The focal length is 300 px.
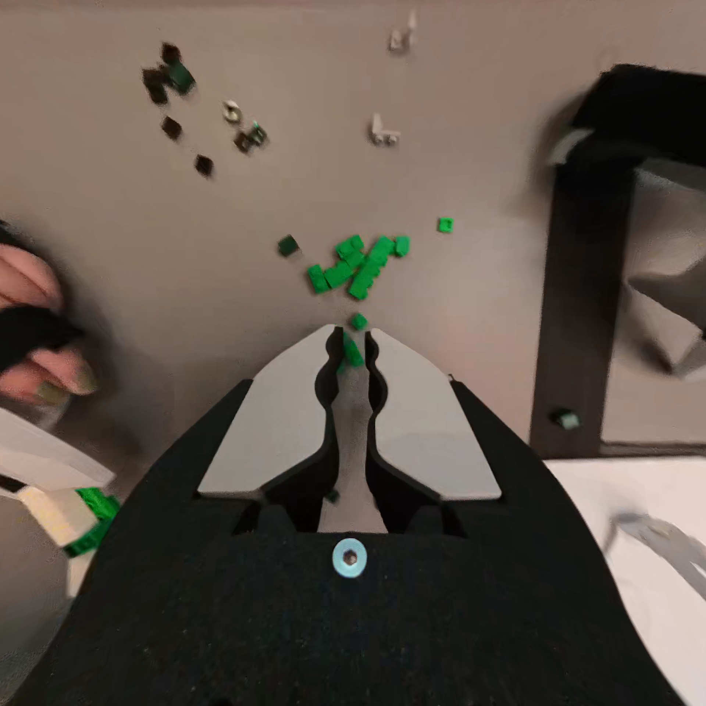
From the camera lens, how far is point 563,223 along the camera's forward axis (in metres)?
0.182

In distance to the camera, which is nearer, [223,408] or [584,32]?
[223,408]

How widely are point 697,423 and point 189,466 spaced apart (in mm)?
295

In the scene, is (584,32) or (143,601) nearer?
(143,601)

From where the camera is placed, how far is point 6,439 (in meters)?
0.118

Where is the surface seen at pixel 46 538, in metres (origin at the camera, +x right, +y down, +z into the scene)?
(-0.228, 0.138, 0.220)

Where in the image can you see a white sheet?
(630, 535)

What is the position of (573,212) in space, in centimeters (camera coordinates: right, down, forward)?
(13.4, -8.6, 18.1)

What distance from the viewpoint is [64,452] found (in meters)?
0.130

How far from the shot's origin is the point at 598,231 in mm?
182

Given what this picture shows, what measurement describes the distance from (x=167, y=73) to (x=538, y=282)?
0.825 feet

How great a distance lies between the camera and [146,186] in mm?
184

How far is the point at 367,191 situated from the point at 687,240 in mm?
198

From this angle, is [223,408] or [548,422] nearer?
[223,408]

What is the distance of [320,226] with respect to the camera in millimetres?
185

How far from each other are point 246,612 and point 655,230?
0.268 meters

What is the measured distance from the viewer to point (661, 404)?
0.195 meters

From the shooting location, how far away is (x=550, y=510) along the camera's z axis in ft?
0.197
